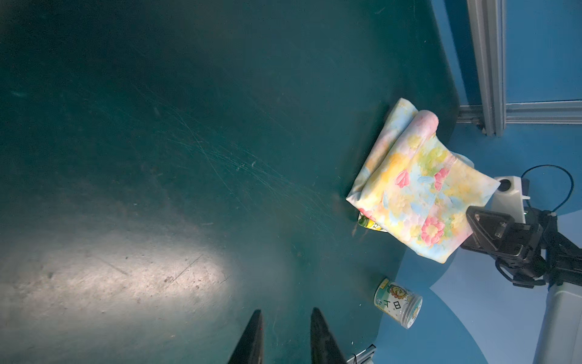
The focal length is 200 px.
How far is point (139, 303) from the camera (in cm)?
17.8
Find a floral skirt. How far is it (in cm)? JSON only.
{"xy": [418, 195], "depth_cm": 34.8}
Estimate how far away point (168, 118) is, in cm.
15.6
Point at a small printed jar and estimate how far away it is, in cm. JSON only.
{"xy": [398, 302], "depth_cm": 50.1}
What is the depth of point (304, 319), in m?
0.351
